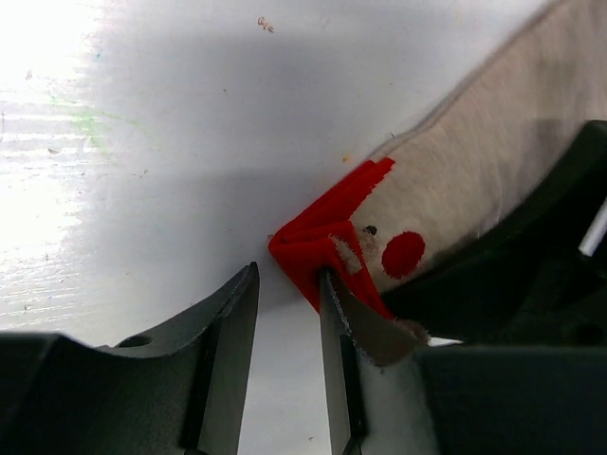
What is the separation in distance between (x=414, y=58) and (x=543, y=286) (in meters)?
0.10

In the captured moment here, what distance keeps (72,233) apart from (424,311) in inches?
5.64

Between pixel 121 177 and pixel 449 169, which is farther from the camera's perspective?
pixel 449 169

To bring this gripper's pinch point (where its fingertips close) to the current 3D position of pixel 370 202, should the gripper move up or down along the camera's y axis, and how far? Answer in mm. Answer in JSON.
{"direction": "up", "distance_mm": 29}

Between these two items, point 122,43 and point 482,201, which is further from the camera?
point 482,201

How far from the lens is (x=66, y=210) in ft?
0.39

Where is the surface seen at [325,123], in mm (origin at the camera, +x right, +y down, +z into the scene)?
(9, -40, 140)

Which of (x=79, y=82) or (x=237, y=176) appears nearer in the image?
(x=79, y=82)

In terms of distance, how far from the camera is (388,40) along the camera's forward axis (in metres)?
0.14

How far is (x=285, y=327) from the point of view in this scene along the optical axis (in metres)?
0.17

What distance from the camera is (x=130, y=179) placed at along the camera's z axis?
12.3 cm

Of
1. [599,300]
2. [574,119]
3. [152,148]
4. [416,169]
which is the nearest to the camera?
[599,300]

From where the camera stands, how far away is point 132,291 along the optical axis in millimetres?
138

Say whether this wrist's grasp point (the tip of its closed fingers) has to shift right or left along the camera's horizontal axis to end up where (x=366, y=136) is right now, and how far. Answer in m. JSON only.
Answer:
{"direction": "right", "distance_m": 0.032}

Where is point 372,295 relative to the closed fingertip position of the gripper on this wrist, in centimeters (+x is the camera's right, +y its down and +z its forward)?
(3.6, 1.0, 0.8)

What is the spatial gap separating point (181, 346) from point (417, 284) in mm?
119

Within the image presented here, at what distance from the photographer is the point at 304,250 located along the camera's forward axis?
0.14 m

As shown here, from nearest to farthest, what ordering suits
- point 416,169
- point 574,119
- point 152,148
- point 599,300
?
point 599,300, point 152,148, point 416,169, point 574,119

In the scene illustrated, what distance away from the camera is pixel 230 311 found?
0.09 m

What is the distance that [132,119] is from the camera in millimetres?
117

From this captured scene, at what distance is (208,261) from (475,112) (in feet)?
0.42

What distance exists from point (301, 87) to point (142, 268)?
0.09 metres

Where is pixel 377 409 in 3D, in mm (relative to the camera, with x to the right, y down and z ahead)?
(9, 20, 42)

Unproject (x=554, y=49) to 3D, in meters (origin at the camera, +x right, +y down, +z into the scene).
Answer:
(0.111, -0.080, 0.162)

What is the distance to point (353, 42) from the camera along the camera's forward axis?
0.13m

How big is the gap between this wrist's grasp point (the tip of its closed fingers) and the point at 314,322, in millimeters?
38

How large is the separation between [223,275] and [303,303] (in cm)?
4.0
